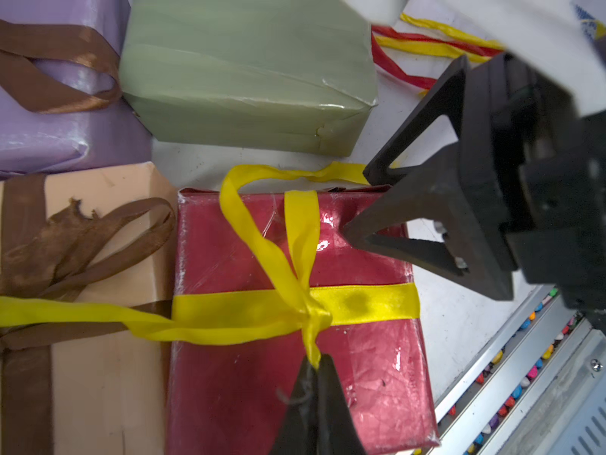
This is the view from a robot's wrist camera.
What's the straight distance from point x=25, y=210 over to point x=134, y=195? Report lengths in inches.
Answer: 2.1 inches
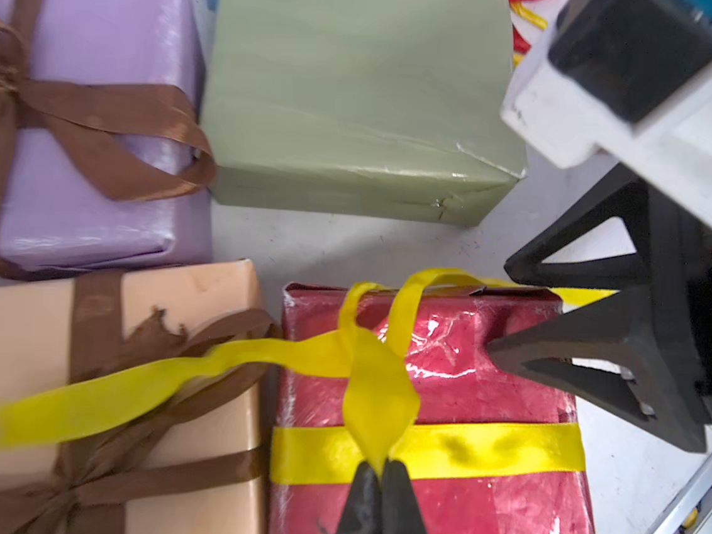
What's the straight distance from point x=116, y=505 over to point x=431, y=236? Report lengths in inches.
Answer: 8.1 inches
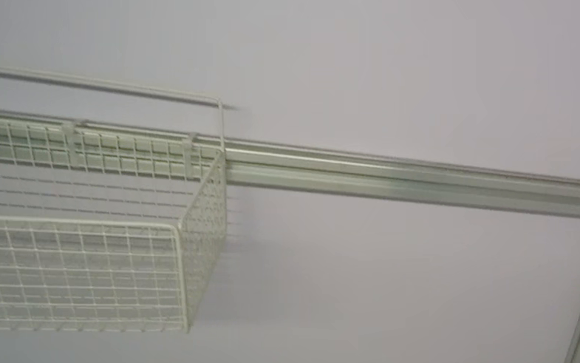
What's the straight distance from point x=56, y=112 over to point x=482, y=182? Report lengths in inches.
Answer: 15.2 inches
